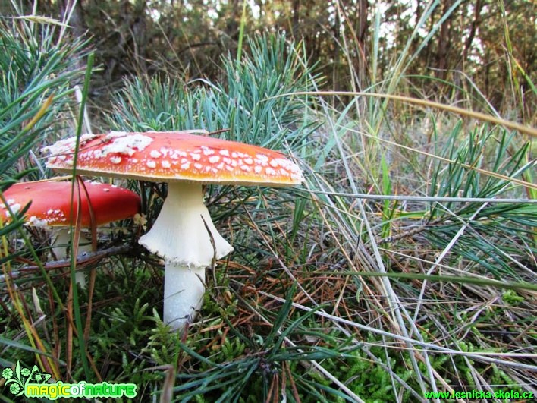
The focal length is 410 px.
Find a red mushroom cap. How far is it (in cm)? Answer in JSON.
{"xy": [174, 158], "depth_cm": 19.5}
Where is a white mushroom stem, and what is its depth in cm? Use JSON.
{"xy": [184, 250], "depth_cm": 25.7}
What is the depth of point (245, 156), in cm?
20.9
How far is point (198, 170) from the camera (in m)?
0.20
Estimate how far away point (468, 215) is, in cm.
27.2
